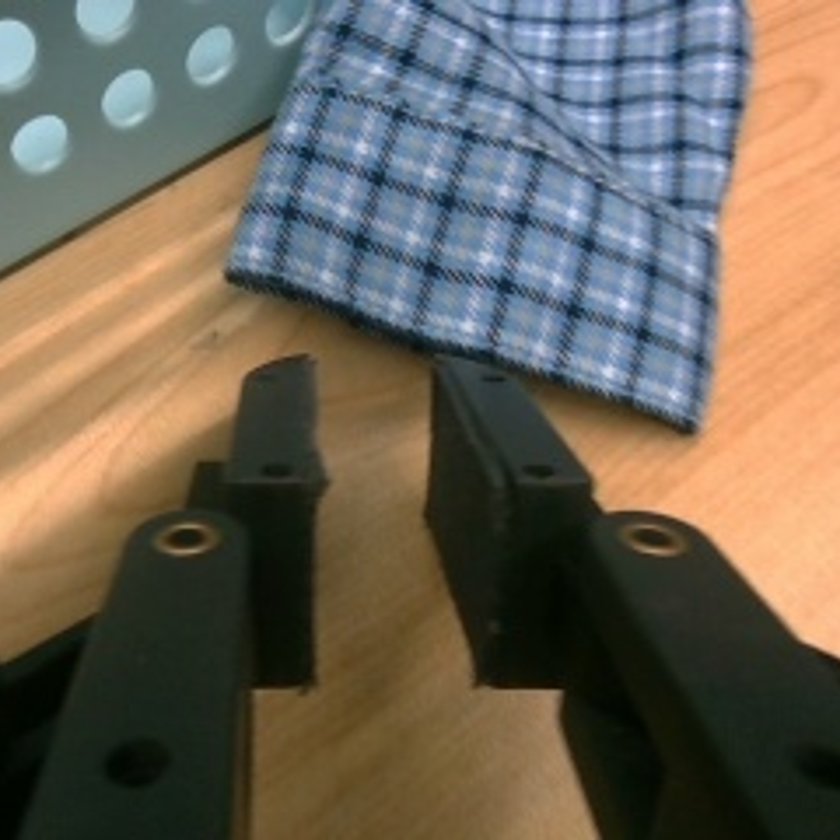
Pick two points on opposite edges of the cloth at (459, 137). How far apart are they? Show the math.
Real size ≈ 7.8 cm
Endpoints: (292, 86), (717, 216)
Size in pixels = √((717 - 292)² + (216 - 86)²) = 444 px
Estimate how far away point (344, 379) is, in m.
0.12
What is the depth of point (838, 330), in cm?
12.6
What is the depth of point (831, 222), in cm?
13.6
